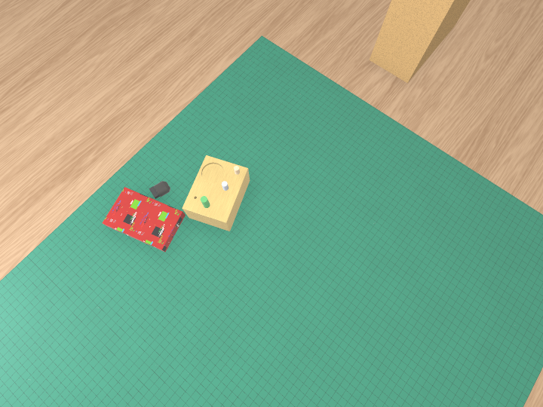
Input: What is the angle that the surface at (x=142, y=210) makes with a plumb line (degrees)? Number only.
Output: 90
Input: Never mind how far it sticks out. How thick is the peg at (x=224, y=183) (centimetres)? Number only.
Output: 1.1
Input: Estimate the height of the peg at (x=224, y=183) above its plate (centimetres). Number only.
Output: 2.0
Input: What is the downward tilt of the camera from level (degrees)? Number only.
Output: 70
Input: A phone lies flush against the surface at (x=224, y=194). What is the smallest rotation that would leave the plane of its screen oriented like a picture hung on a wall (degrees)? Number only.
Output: 90
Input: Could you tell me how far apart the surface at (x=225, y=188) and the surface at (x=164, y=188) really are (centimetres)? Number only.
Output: 14.3
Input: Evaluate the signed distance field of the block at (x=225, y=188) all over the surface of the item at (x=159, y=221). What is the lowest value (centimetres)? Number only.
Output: 0.9
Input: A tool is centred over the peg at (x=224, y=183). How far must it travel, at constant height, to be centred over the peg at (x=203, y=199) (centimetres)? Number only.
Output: 4.9
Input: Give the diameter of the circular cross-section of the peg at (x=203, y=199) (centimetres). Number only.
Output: 1.2
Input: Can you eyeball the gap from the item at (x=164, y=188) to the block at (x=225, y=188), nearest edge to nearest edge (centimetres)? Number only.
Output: 5.9
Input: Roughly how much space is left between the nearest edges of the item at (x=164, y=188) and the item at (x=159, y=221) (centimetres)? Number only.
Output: 0.5
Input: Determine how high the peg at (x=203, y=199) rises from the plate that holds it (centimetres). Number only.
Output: 3.1
